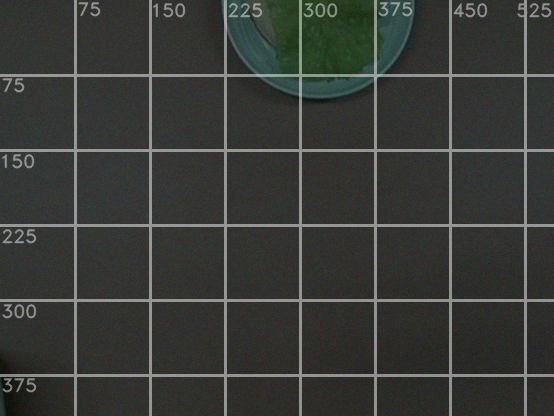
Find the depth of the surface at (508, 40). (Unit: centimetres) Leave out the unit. 65.0
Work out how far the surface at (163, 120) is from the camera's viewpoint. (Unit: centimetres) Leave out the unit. 63.7
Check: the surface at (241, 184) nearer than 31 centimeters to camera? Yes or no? No
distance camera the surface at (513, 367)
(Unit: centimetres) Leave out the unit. 64.2
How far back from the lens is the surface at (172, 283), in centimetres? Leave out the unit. 63.3
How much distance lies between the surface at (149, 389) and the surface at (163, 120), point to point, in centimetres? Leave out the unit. 28.8
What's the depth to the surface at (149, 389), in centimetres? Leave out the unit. 62.9
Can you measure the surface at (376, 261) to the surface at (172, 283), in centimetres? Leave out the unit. 22.0
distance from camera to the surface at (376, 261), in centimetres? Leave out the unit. 63.9
